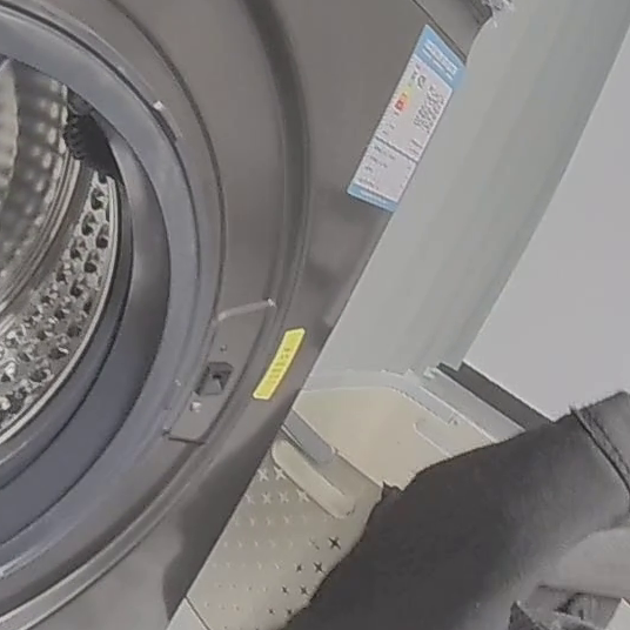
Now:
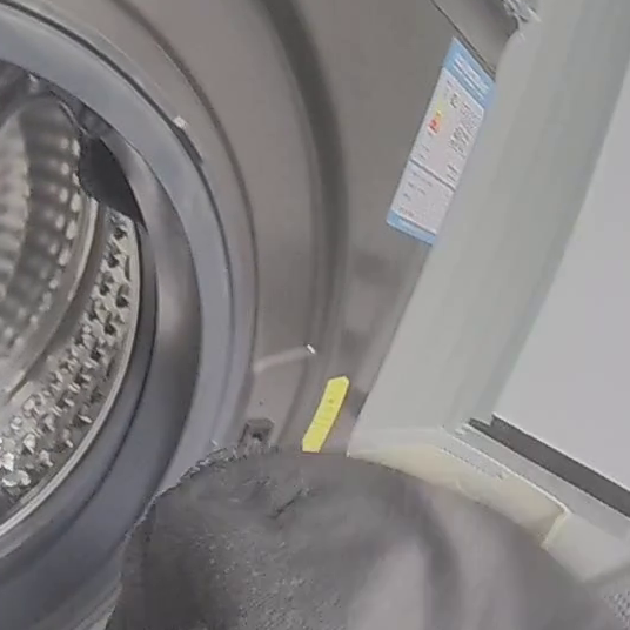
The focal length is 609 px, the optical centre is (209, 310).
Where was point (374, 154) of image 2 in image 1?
[339, 132]
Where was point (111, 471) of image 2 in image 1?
[83, 403]
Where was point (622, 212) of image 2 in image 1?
[605, 175]
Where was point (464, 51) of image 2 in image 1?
[436, 37]
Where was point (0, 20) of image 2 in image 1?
[0, 20]
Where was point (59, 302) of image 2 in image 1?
[42, 238]
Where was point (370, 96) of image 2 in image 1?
[338, 81]
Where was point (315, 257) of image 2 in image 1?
[277, 223]
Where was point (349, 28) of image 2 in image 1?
[321, 20]
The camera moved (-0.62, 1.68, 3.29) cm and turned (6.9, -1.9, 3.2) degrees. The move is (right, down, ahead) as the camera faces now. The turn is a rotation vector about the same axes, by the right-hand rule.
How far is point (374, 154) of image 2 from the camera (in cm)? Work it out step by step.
Same point in image 1: (339, 132)
Lens distortion: too large to triangulate
Depth by eye: about 29.8 cm
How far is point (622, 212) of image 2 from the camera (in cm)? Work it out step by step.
Same point in image 1: (605, 175)
Lens distortion: too large to triangulate
Depth by eye: about 207.4 cm
